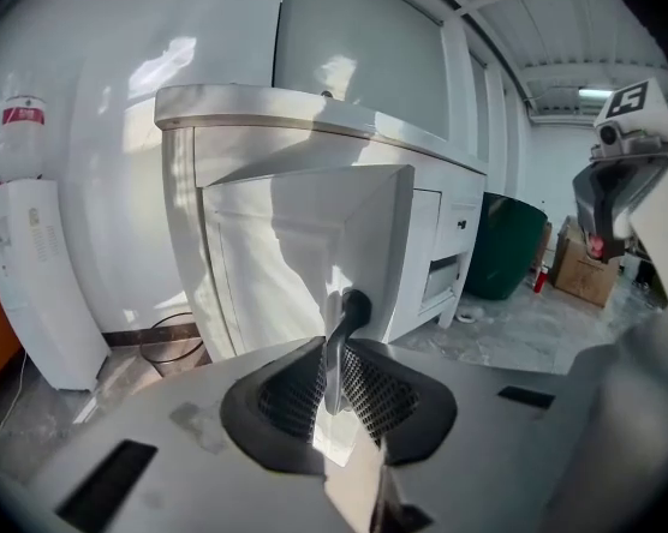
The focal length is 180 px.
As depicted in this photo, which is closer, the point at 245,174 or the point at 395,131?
the point at 245,174

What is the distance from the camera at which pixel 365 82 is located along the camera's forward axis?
0.76m

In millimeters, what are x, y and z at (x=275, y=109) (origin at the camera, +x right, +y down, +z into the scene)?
(-82, -220, 194)

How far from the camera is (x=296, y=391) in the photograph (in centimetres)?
7.8

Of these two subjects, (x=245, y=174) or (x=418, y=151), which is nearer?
(x=245, y=174)

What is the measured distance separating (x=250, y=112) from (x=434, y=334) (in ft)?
3.35

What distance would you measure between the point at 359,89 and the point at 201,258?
1.20m

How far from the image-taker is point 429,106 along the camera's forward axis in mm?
1012

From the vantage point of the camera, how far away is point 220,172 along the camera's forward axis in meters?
0.22

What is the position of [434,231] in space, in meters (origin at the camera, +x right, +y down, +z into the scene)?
(0.305, -0.103, 0.504)

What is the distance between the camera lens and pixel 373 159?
1.073ft

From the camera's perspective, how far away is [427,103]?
99.3 cm

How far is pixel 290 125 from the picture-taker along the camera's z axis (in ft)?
0.76

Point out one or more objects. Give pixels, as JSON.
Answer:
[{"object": "dispenser bottle", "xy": [21, 151]}, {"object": "cabinet door", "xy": [291, 245]}, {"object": "red label", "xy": [24, 115]}]

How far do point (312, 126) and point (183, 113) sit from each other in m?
0.19

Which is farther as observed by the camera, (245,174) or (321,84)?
(321,84)

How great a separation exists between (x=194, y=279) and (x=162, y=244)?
1.787ft

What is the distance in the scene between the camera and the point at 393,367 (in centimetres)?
7.0
